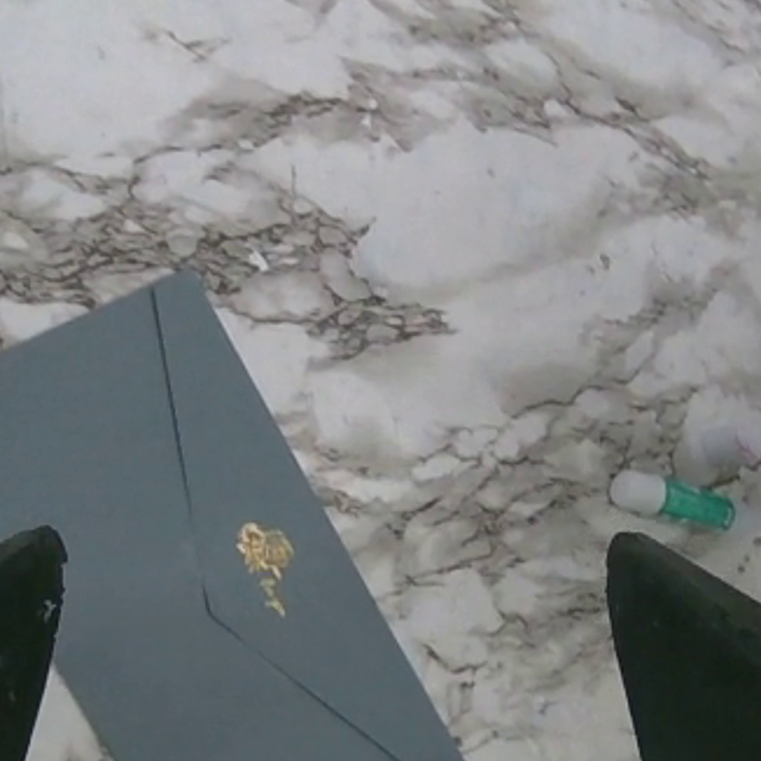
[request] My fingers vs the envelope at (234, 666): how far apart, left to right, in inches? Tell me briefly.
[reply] Maybe 1.7 inches to the left.
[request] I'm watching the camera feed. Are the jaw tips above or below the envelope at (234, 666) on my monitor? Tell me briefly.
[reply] The jaw tips appear above the envelope at (234, 666) in the picture.
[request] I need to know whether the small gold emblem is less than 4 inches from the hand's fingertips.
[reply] nope
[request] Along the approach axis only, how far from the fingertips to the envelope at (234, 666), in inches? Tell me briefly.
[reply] About 2.6 inches along the axis.
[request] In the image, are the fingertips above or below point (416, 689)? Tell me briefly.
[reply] The fingertips appear above point (416, 689) in the image.
